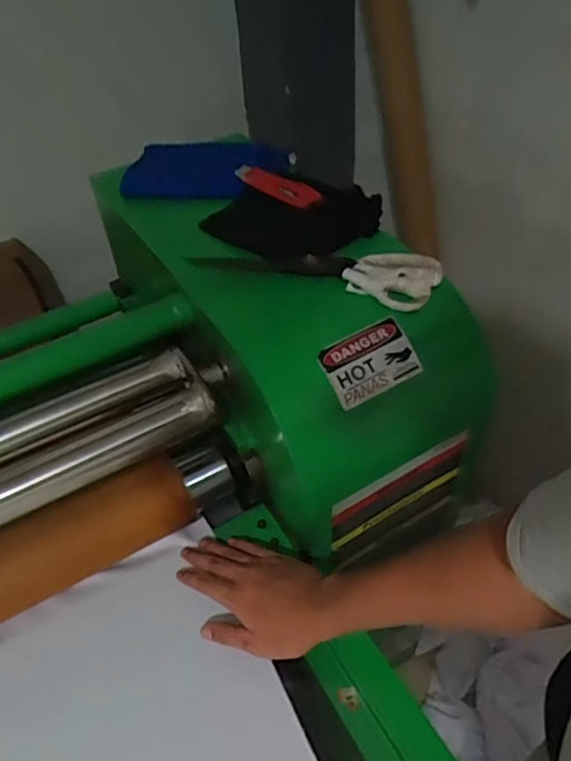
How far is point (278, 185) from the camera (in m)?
0.805
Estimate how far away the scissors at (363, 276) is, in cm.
69.7
